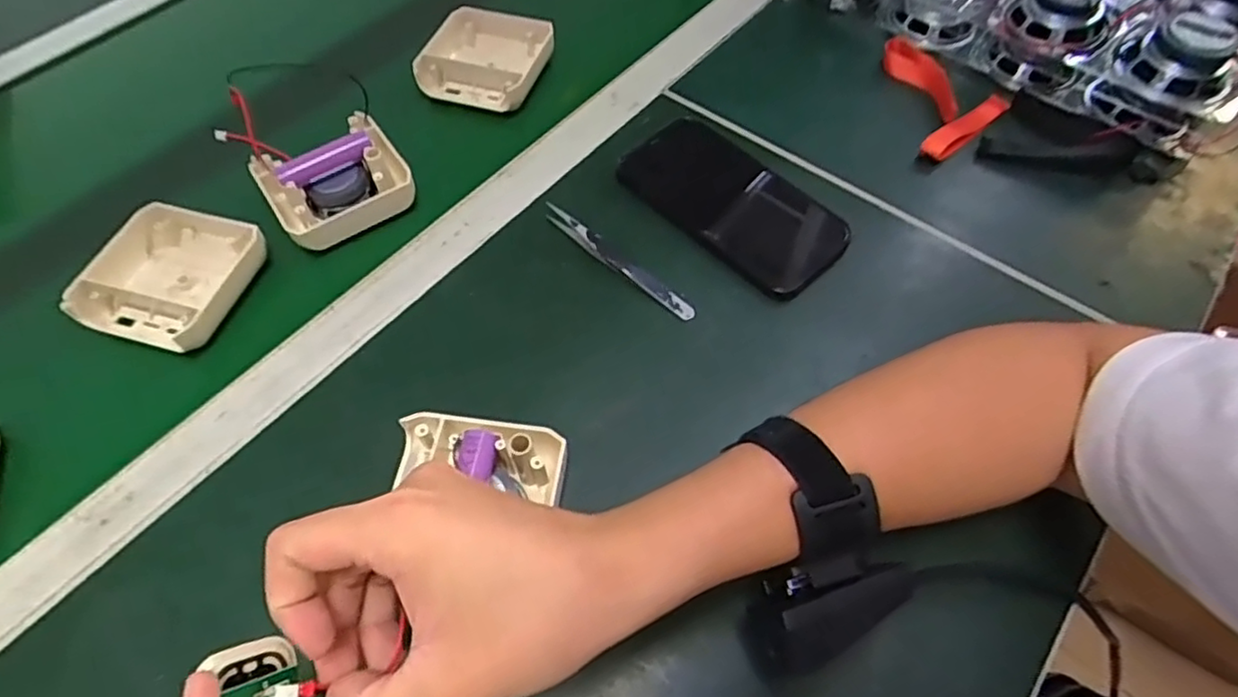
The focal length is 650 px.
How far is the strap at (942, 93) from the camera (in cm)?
51.1
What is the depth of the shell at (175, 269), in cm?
42.7
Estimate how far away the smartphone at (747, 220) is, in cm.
45.9
